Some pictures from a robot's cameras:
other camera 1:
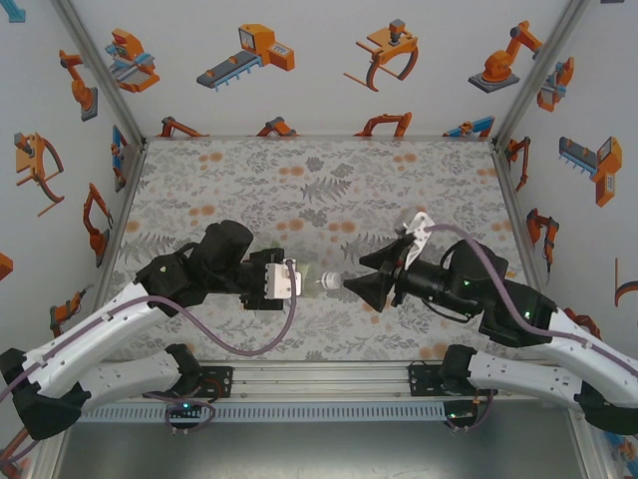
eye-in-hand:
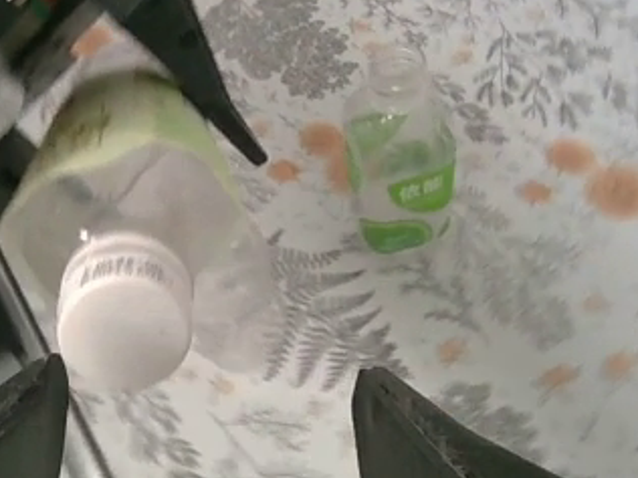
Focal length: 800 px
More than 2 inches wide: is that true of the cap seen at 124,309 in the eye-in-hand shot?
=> no
